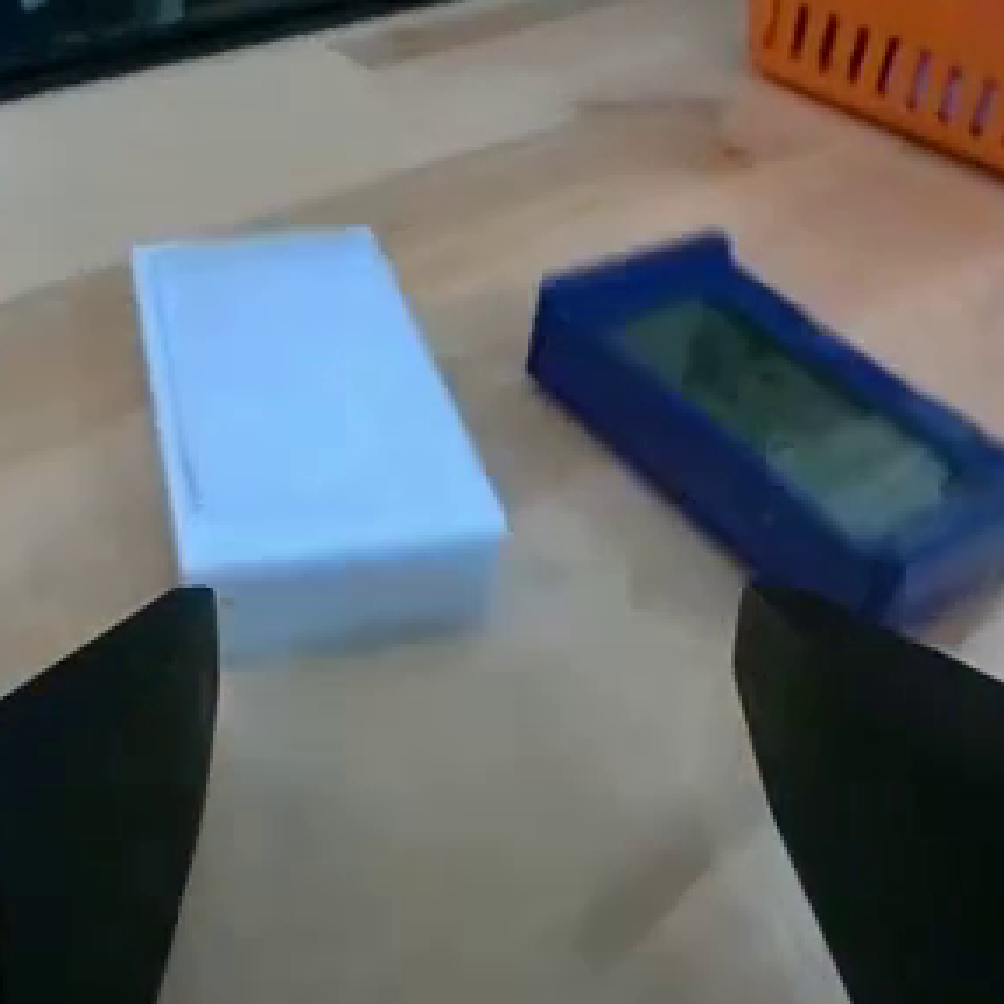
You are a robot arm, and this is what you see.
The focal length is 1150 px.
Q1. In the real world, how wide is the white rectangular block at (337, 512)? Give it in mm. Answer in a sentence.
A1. The estimated width of the white rectangular block at (337, 512) is 33 mm.

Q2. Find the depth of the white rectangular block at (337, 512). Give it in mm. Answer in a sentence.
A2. Measured from the camera, the white rectangular block at (337, 512) is 118 mm away.

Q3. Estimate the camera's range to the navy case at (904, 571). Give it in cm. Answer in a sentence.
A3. Looking through the camera, the navy case at (904, 571) is about 12.1 cm away.

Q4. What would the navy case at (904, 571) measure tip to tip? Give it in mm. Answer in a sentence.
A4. Judging from the image, the navy case at (904, 571) is about 67 mm long.

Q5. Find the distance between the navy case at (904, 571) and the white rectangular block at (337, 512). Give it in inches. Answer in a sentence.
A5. The direct distance between the navy case at (904, 571) and the white rectangular block at (337, 512) works out to 2.4 in.

